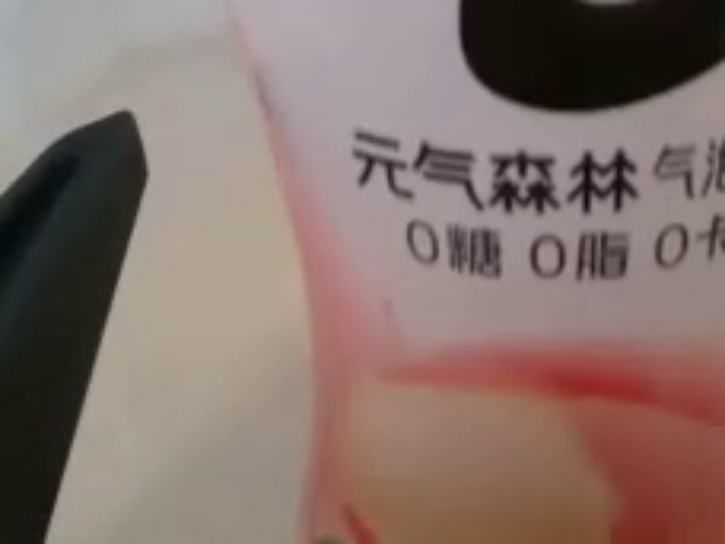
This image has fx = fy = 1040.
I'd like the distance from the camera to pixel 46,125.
About 14.4 cm
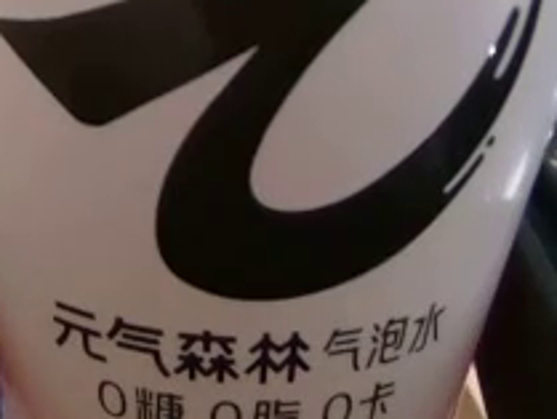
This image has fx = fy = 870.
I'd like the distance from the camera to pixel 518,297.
About 9.7 cm
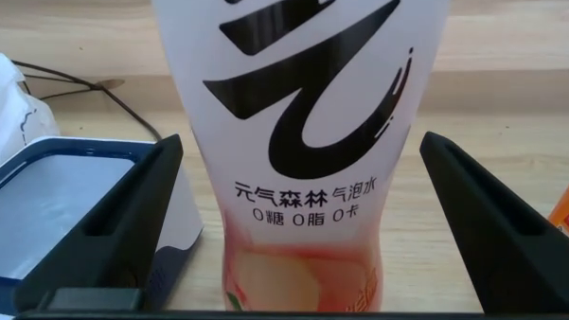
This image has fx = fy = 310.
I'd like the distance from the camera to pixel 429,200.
About 22.6 cm
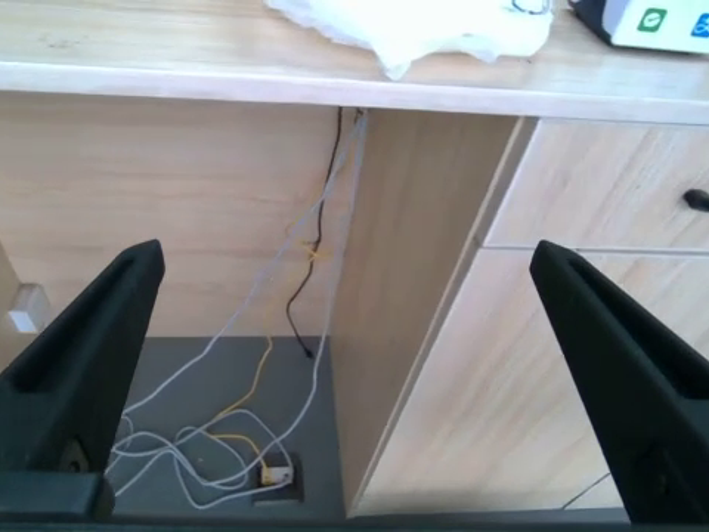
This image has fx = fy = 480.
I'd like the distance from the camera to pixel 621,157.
About 39.4 cm
